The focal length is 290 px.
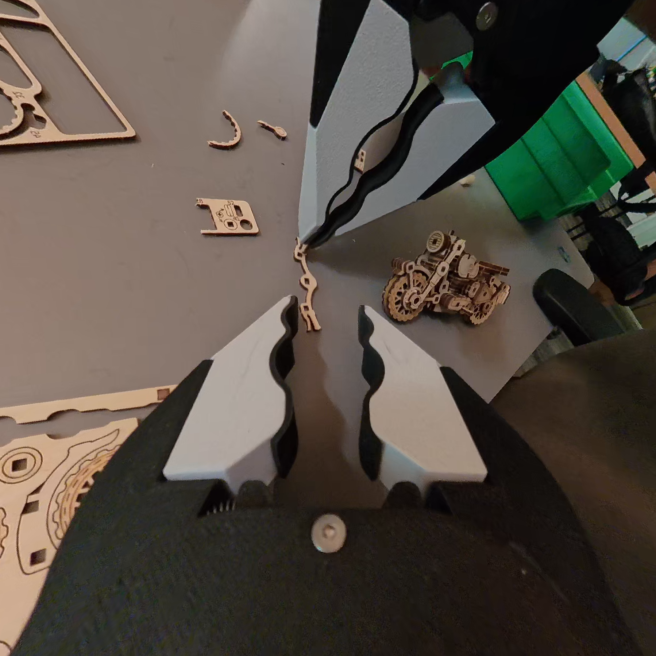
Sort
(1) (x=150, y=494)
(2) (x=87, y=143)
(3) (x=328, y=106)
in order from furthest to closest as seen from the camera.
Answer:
(2) (x=87, y=143)
(3) (x=328, y=106)
(1) (x=150, y=494)

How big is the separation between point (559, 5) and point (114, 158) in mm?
185

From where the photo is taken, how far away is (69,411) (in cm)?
10.4

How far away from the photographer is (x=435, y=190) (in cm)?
13.9

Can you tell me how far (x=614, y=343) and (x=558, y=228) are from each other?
35.2 cm

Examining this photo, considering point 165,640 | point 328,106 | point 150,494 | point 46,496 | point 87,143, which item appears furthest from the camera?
point 87,143

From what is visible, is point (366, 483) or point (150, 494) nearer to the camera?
point (150, 494)

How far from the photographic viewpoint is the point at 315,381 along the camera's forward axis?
0.515 feet

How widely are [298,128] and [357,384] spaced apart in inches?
7.95

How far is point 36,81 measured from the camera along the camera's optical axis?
140mm

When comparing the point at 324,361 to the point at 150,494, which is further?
the point at 324,361

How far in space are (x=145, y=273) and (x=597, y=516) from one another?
24.3 centimetres

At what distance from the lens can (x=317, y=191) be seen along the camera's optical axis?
0.457ft

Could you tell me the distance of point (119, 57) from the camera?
0.566 feet

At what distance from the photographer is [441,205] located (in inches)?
11.98

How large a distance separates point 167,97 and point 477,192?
1.119ft

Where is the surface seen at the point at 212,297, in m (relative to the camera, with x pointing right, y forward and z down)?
(-0.057, 0.146, -0.015)

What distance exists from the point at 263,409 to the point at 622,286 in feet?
7.313

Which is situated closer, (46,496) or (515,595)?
(515,595)

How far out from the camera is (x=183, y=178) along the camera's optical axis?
16.3 cm

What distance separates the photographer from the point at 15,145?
0.414 ft

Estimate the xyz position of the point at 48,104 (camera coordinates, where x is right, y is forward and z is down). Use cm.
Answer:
(-13.0, 14.2, -10.4)

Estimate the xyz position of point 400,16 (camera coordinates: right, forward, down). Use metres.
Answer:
(0.023, 0.093, -0.097)
